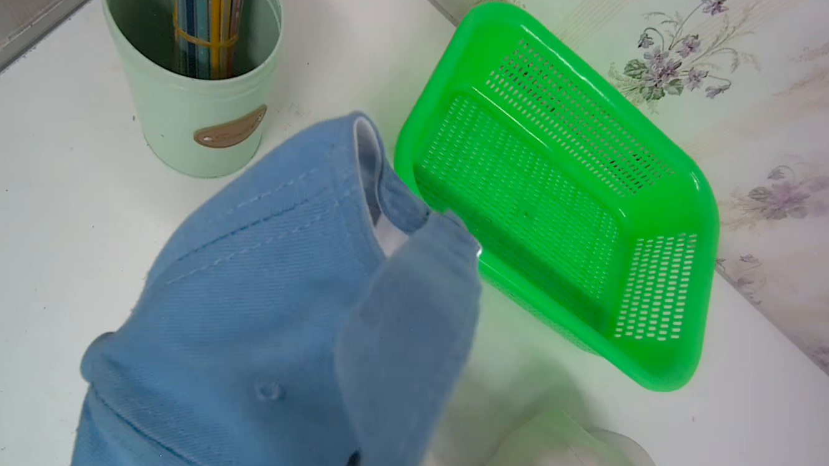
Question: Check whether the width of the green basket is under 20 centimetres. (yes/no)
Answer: no

